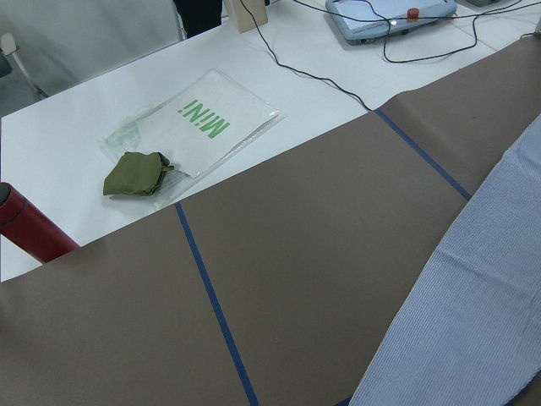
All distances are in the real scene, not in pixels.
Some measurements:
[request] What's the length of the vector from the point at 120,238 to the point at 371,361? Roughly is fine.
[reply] 43 cm
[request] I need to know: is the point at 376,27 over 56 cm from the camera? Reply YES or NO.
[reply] YES
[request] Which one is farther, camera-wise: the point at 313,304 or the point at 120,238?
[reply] the point at 120,238
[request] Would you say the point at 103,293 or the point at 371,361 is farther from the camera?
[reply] the point at 103,293
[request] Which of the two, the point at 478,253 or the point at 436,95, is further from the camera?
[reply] the point at 436,95
